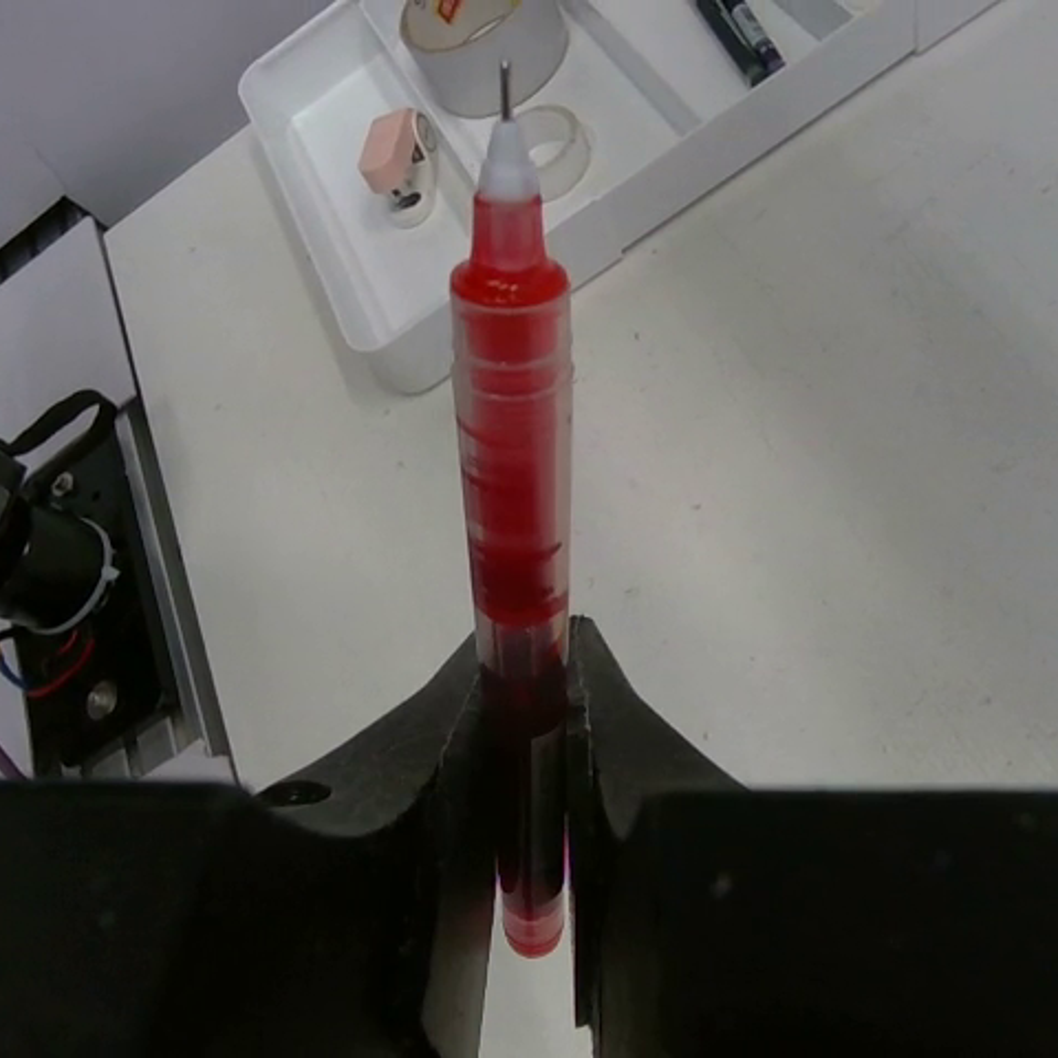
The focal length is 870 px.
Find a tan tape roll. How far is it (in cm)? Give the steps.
Location: (492, 42)
Edges: (413, 59), (563, 59)
Apparent size = 563 − 413 = 150 px
True size ≈ 8.3 cm
Distance = focal length × true size ÷ apparent size = 870 × 8.3 ÷ 150 = 48.1 cm
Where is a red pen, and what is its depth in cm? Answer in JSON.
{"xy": [505, 439], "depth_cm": 7.2}
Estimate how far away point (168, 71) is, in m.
0.58
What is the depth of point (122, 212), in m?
0.65
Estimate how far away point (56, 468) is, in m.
0.51
